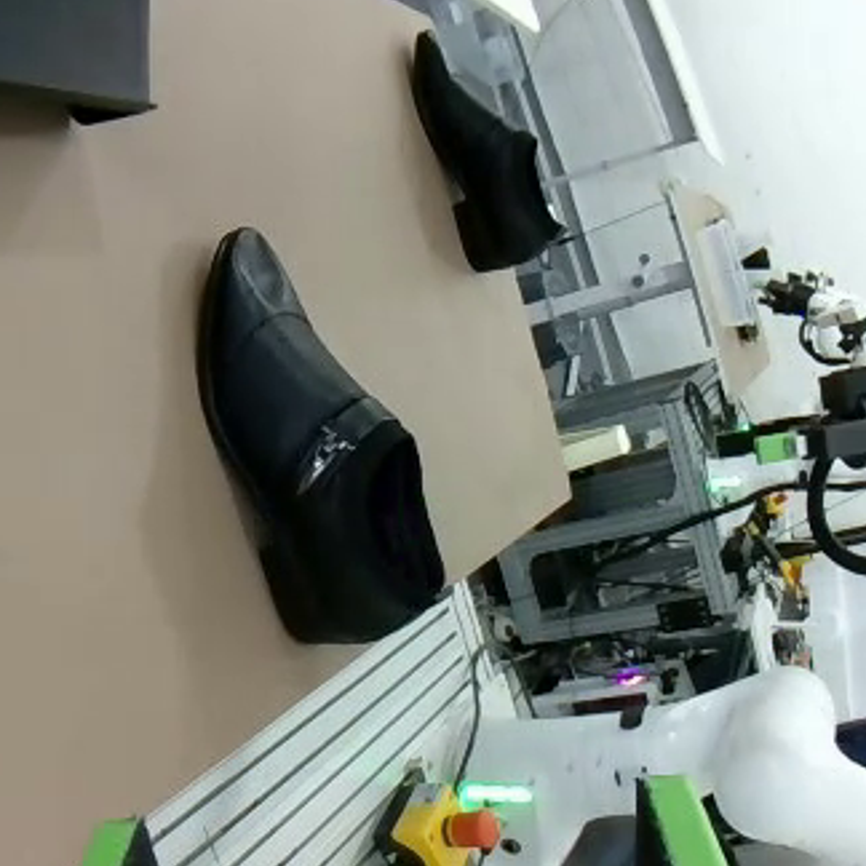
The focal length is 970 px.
Question: Measure the width of the black leather shoe near x=324, y=466 from the image.
A: 56 mm
B: 100 mm
C: 179 mm
D: 320 mm
Answer: B: 100 mm

Question: Let me know the depth of the black leather shoe near x=324, y=466.
A: 563 mm
B: 886 mm
Answer: A: 563 mm

Question: What would a ruler say the black leather shoe near x=324, y=466 is, lengthwise?
A: 158 mm
B: 772 mm
C: 455 mm
D: 269 mm
Answer: D: 269 mm

